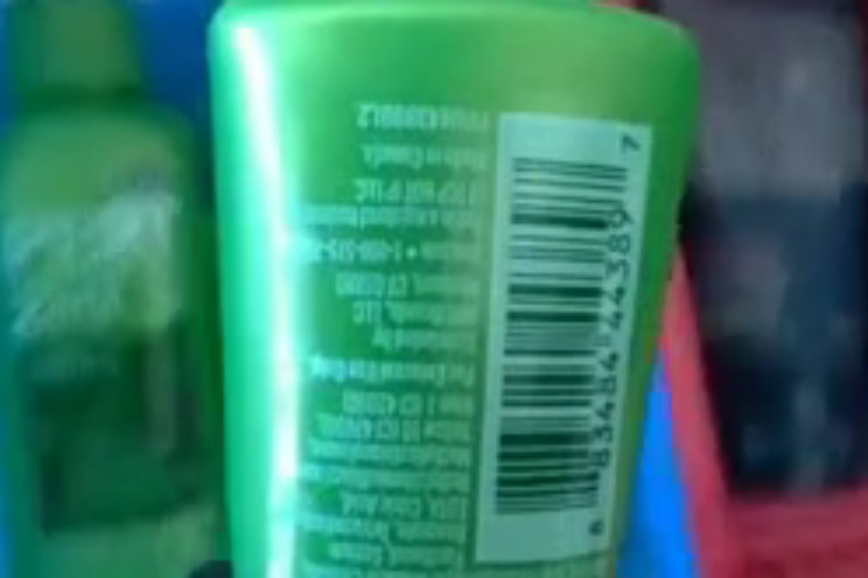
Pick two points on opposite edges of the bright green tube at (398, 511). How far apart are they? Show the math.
True size ≈ 2.8 cm
Edge pixels: (229, 511), (621, 511)
Size in the image = 621 - 229 = 392 px
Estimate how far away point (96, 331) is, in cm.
17.0
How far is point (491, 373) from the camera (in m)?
0.074
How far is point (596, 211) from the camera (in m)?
0.075
